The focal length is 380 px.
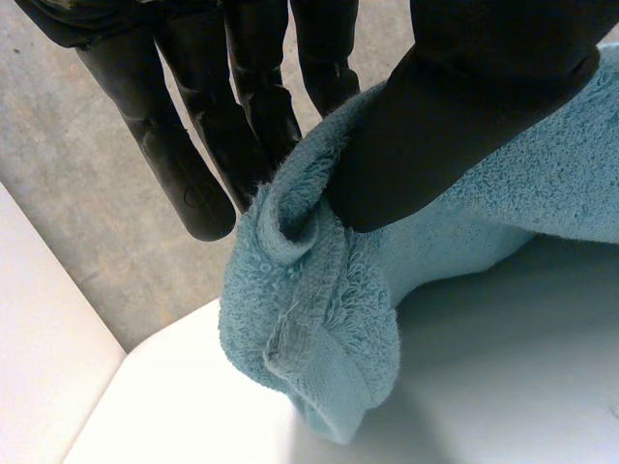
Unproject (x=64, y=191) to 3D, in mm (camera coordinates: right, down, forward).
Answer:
(-385, -68, 589)

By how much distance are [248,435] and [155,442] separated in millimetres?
114

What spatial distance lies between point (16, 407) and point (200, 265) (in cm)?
30.8

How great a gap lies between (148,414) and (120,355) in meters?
0.256

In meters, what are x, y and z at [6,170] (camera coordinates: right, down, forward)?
(-0.461, -0.098, 0.570)

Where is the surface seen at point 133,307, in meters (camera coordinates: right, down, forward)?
(-0.299, 0.123, 0.641)

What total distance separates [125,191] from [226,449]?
0.457 meters

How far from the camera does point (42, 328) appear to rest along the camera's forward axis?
0.492 metres

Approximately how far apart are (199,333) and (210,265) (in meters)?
0.142

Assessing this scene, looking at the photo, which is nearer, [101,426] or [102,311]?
[101,426]

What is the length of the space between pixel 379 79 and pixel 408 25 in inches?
3.96

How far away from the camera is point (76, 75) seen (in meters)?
0.563

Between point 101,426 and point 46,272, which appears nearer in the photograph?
point 101,426

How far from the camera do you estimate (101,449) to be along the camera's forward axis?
1.252 feet

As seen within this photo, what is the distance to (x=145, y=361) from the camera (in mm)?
548

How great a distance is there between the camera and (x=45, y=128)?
56.8cm

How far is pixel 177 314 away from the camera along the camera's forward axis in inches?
25.76

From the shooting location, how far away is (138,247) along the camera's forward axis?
24.58 inches

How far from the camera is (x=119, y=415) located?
43.2 cm

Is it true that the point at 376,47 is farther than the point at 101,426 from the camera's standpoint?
Yes

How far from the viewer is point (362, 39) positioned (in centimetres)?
62.7
